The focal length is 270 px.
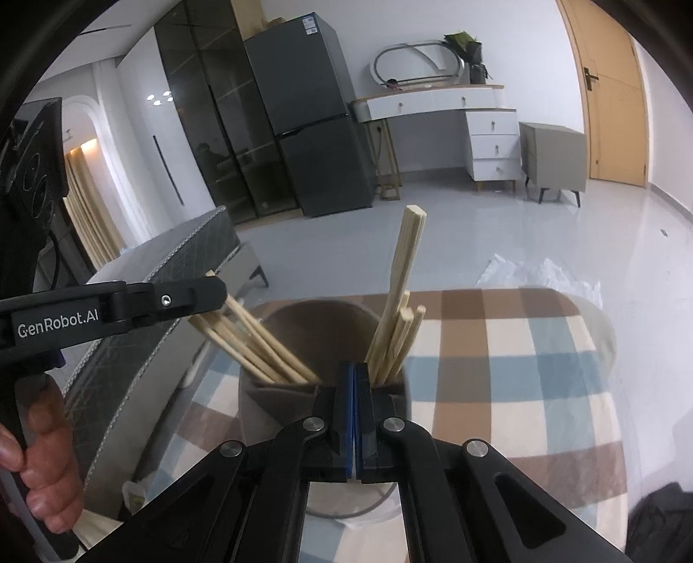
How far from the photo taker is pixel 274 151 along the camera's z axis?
1612 mm

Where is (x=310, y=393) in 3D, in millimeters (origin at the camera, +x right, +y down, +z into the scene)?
(-25, 55, 151)

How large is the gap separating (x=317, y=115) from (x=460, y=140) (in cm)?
112.2

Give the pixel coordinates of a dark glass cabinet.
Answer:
[208, 129]

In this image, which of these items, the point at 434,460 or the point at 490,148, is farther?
the point at 490,148

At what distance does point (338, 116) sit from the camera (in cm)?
130.9

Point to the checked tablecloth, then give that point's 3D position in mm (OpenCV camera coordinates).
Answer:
(519,381), at (191, 92, 253)

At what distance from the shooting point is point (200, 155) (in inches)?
66.09

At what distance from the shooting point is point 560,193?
133.5 centimetres

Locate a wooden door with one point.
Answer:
(611, 95)

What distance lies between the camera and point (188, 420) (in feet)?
1.063

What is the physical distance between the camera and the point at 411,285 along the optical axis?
99.9 centimetres

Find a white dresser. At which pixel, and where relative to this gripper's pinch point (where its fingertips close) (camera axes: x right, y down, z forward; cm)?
[468, 129], offset (69.0, -106.5, 112.7)

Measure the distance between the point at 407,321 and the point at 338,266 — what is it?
115.3 centimetres

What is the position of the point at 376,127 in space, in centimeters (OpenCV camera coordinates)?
(17.1, -130.5, 169.8)

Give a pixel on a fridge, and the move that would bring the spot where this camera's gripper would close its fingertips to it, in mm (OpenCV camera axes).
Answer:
(307, 116), offset (-277, -1150, 1192)

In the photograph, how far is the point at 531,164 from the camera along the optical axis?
120.3 cm

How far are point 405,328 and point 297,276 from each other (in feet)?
3.936

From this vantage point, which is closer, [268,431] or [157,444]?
[268,431]

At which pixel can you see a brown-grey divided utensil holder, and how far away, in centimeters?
(320, 328), 16.5 centimeters

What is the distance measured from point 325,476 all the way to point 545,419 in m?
0.265

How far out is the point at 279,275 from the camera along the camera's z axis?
1317 millimetres

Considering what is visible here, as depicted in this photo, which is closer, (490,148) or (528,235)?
(528,235)
